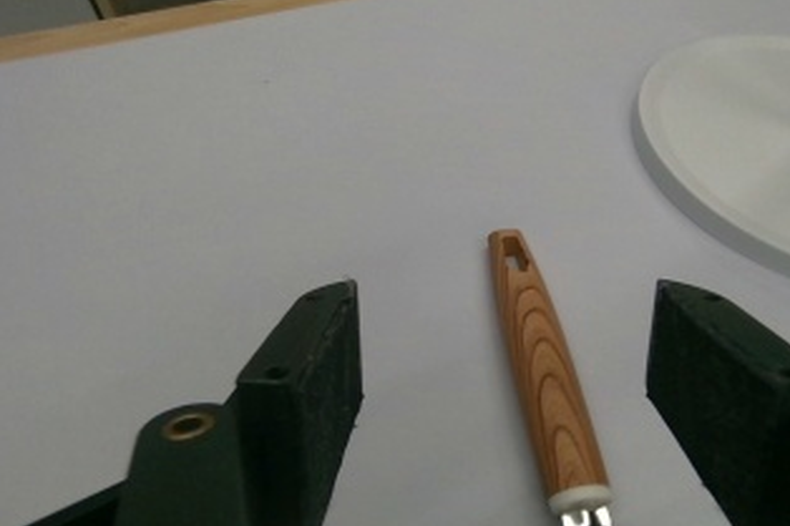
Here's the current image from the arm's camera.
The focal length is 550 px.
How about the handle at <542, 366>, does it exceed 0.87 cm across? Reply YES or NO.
YES
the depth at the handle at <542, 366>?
Looks like 19.4 cm.
